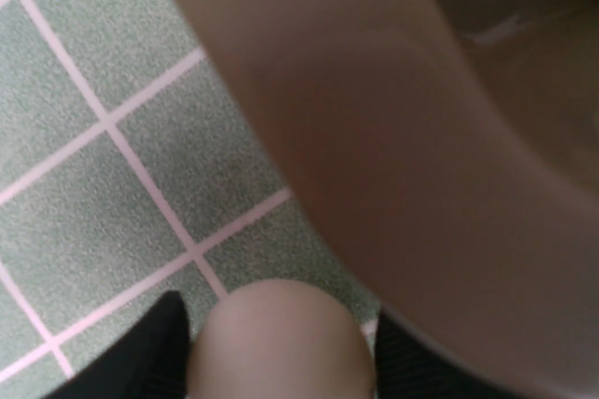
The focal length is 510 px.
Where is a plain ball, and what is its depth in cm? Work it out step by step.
Location: (280, 348)
Edges: (196, 339), (364, 339)
Span in the image = 364 - 196 = 168 px
Actual span ≈ 3.5 cm
Depth = focal length * actual span / span in the image = 510 * 3.5 / 168 = 10.6 cm
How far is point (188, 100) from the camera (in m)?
0.119
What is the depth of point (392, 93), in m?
0.108
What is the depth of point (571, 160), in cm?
11.1
